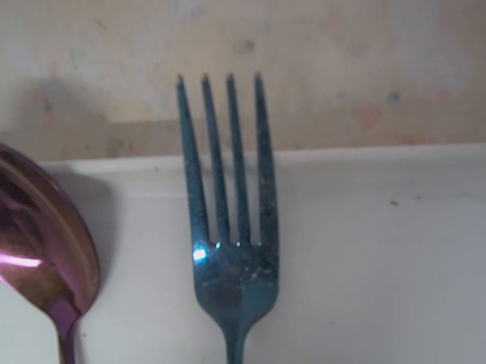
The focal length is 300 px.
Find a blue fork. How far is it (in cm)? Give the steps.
Position in the image: (245, 292)
Edge pixels: (194, 280), (278, 273)
Span in pixels = √((278 − 194)² + (280 − 273)²) = 84 px
Real span ≈ 2.2 cm
Distance from the camera = focal length × real span ÷ span in pixels = 300 × 2.2 ÷ 84 = 7.9 cm
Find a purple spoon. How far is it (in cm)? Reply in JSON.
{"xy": [14, 214], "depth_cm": 7.6}
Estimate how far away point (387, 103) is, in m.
0.07
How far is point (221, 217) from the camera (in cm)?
7.7
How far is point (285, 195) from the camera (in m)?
0.08
